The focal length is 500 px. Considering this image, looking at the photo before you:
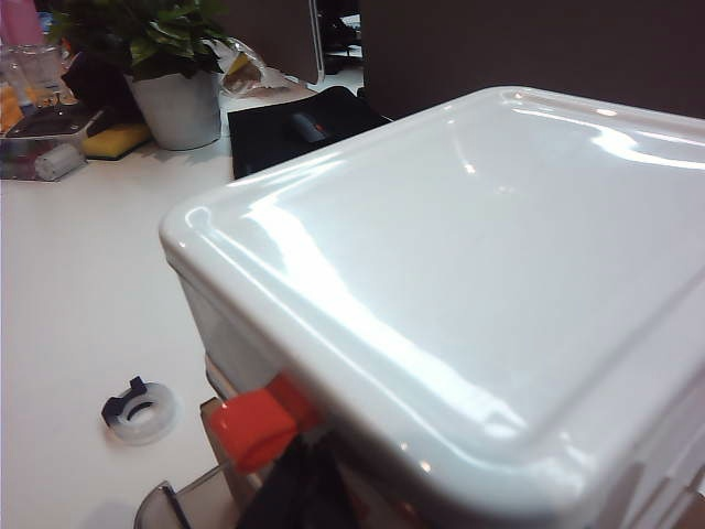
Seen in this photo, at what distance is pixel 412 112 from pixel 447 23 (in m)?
0.16

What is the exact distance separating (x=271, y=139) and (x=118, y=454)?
0.58 m

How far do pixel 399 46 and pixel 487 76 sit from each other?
19.6 centimetres

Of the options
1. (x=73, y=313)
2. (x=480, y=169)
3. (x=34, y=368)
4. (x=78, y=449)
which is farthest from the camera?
(x=73, y=313)

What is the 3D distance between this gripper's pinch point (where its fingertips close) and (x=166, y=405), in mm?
349

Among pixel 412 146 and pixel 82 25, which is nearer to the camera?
pixel 412 146

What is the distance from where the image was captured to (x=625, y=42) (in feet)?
1.53

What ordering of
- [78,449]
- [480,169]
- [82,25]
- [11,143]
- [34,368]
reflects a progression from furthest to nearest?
1. [11,143]
2. [82,25]
3. [34,368]
4. [78,449]
5. [480,169]

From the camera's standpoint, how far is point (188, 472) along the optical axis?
1.171 ft

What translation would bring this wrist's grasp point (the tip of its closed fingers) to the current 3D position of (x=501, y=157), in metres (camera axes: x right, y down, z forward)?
(0.056, -0.072, 0.071)

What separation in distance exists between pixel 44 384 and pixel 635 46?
0.61 metres

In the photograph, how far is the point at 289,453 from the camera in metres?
0.09

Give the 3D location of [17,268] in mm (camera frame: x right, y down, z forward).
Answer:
(-416, 7, 612)

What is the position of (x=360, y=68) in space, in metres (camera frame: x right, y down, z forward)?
(0.005, -0.475, 1.231)

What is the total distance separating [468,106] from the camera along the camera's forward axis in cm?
20.4

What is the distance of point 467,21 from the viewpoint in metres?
0.63

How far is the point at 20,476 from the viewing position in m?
0.36

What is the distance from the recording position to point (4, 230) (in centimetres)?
69.8

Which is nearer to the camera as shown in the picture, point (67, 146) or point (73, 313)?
point (73, 313)

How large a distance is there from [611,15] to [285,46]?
82.5cm

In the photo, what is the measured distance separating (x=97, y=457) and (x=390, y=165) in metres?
0.34

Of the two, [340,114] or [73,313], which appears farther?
[340,114]

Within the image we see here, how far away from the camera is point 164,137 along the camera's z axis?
893 mm

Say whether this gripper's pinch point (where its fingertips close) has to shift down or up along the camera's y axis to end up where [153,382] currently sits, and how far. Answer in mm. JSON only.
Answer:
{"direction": "down", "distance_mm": 62}

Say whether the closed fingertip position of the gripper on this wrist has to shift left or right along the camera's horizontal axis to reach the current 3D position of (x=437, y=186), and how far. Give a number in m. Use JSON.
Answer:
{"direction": "right", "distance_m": 0.033}

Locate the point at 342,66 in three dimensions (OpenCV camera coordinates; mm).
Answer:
(-42, -486, 1246)

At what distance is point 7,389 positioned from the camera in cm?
44.1
